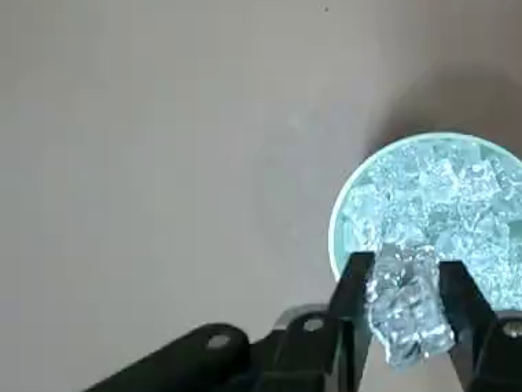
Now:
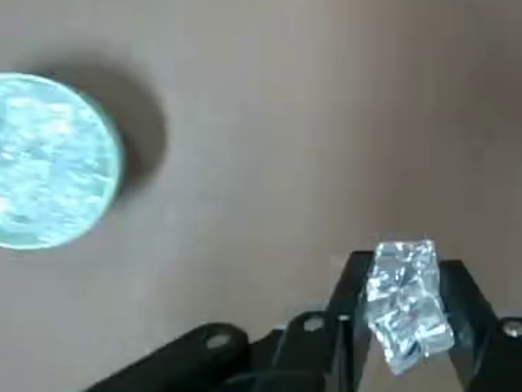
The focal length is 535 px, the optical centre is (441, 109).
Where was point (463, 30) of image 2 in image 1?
out of view
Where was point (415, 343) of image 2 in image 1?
moved
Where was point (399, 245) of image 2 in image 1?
moved
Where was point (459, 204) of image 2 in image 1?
out of view
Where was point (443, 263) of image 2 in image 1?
on the gripper
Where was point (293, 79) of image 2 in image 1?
out of view
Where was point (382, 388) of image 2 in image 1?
out of view
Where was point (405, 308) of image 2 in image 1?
moved
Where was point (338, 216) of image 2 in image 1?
out of view
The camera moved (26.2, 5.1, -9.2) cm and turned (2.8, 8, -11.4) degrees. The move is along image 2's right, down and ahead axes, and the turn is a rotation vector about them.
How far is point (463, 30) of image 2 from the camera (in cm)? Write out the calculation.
In image 1: out of view, so can't triangulate
Depth ≈ 47.5 cm
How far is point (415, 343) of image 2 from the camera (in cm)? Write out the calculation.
In image 1: it moved, so can't triangulate
Depth ≈ 13.1 cm
